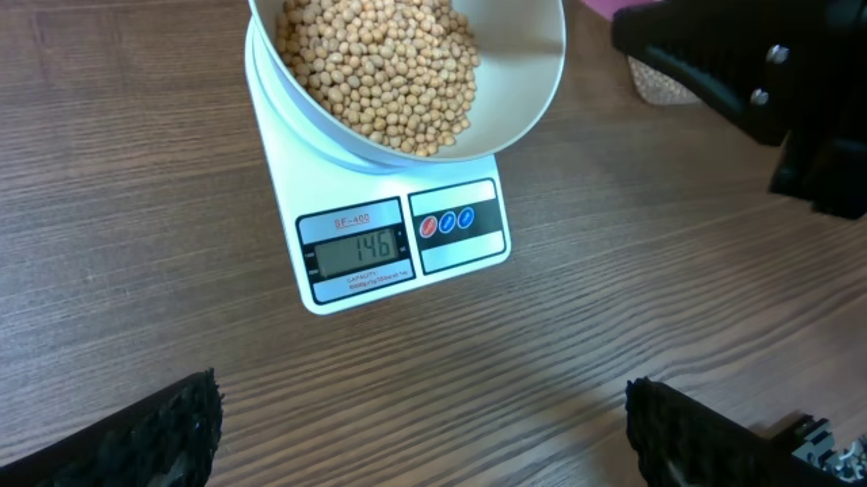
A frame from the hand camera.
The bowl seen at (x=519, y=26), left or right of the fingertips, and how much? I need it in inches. 2.1 inches to the right to line up with the bowl seen at (x=519, y=26).
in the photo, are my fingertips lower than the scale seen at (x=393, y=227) Yes.
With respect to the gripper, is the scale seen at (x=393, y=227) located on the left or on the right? Left for the scale seen at (x=393, y=227).
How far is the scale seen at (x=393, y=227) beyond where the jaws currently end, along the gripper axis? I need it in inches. 7.5 inches ahead.
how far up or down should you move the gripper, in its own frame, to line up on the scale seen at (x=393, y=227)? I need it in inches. The up/down move of the end effector in its own frame that lines it up with the scale seen at (x=393, y=227) is 1.7 inches down.
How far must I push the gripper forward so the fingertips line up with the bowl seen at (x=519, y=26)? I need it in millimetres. Around 231 millimetres forward.
